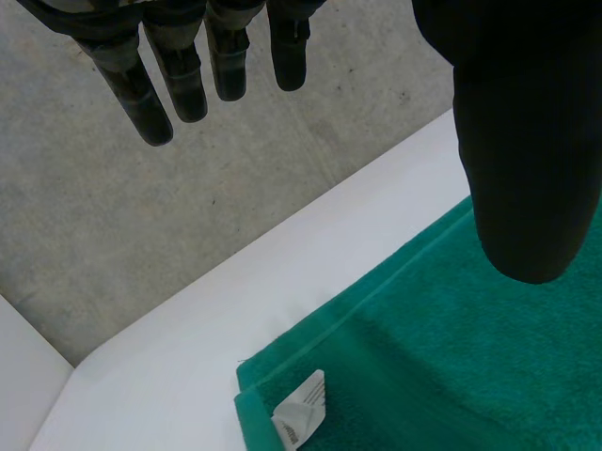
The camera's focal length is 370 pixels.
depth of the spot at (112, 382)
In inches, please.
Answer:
That's 19.1 in.
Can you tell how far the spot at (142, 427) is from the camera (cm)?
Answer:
Estimated at 36.4 cm.
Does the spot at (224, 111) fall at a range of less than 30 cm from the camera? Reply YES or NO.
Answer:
NO
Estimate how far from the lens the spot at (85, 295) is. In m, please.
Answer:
I'd estimate 0.624 m.
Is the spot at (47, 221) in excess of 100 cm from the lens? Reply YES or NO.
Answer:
NO
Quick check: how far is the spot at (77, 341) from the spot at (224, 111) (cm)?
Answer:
approx 47.1 cm
